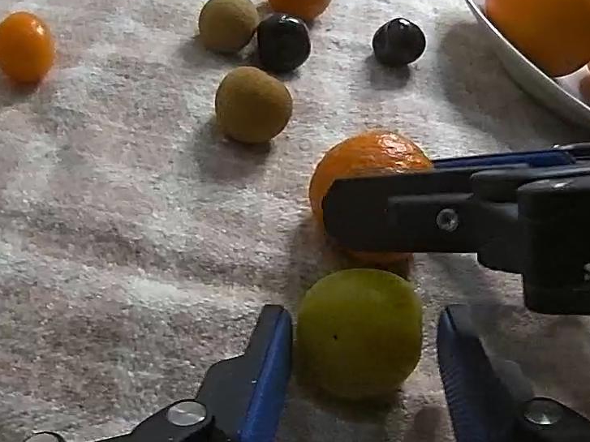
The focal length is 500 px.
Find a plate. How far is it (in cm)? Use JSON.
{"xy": [575, 106], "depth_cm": 21.2}
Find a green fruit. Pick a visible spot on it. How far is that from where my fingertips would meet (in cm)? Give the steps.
Where the fingertips would meet: pixel (365, 321), depth ≈ 13.1 cm
Green fruit: pixel (359, 319), depth ≈ 11.1 cm
Ahead = object depth − fingertip depth = 11.1 − 13.1 = -2.0 cm
Right of the fingertips ≈ -0.1 cm
Down from the fingertips ≈ -0.6 cm
Distance = √(ahead² + right² + down²) = √((-2.0)² + (-0.1)² + (-0.6)²) = 2.1 cm
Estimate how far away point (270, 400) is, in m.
0.090
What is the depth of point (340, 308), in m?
0.113
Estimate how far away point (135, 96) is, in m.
0.164
